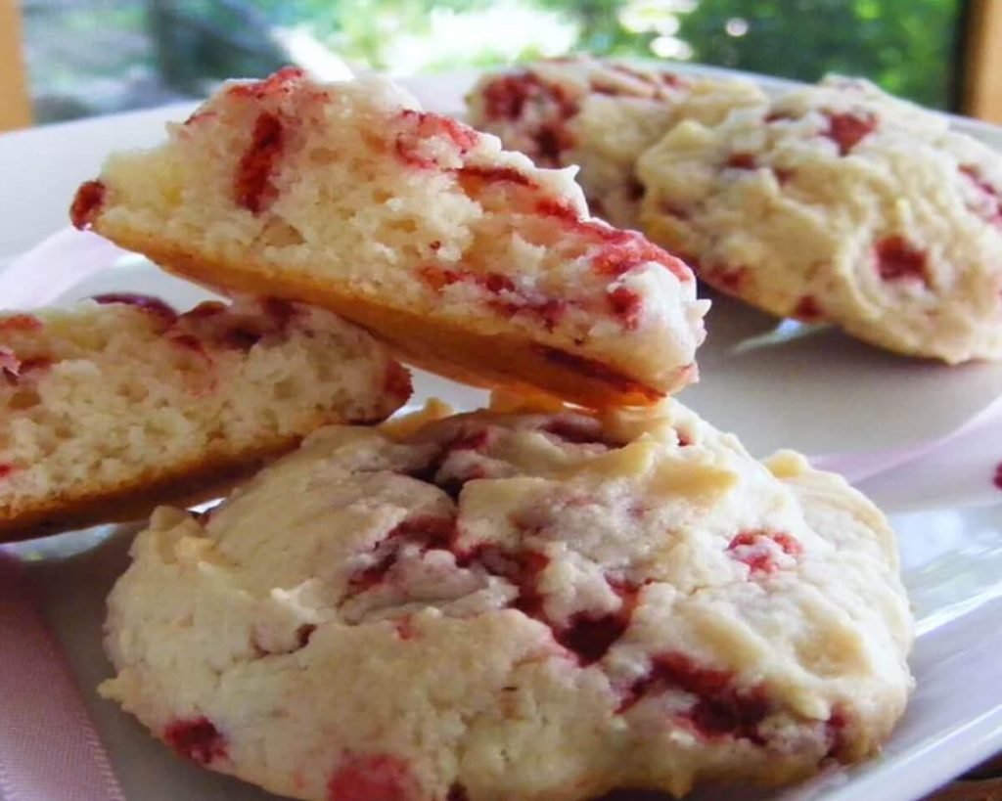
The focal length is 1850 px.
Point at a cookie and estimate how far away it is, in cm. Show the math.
Position in the image: (408, 240)
Opposite edges: (122, 155), (699, 339)
Apparent span = √((699 − 122)² + (339 − 155)²) = 606 px
Physical span ≈ 5.7 cm
Distance from the camera = focal length × physical span / apparent span = 1850 × 5.7 / 606 = 17.4 cm
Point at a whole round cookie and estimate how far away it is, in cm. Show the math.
Position in the image: (599, 117)
Opposite edges: (471, 121), (763, 101)
Apparent span = √((763 − 471)² + (121 − 101)²) = 293 px
Physical span ≈ 4.4 cm
Distance from the camera = focal length × physical span / apparent span = 1850 × 4.4 / 293 = 27.8 cm
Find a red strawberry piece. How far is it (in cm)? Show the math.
Position in the image: (707, 693)
Opposite edges: (648, 674), (761, 720)
Apparent span = √((761 − 648)² + (720 − 674)²) = 122 px
Physical span ≈ 1.0 cm
Distance from the camera = focal length × physical span / apparent span = 1850 × 1.0 / 122 = 15.2 cm
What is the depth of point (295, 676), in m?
0.155
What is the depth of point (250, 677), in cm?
15.7
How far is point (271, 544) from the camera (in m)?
0.167
